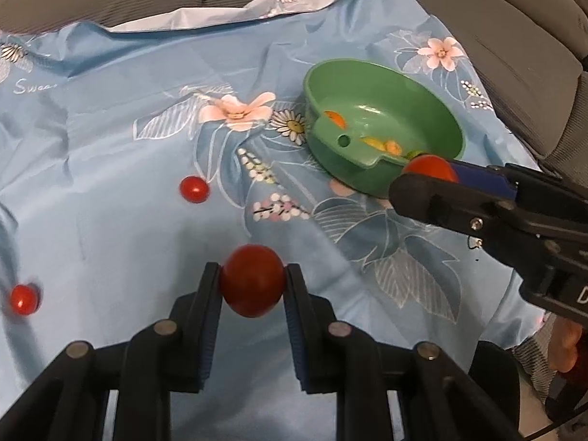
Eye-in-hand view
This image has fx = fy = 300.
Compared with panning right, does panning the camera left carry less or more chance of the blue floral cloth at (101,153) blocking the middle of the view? more
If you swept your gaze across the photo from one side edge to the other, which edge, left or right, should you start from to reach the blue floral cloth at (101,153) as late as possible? right
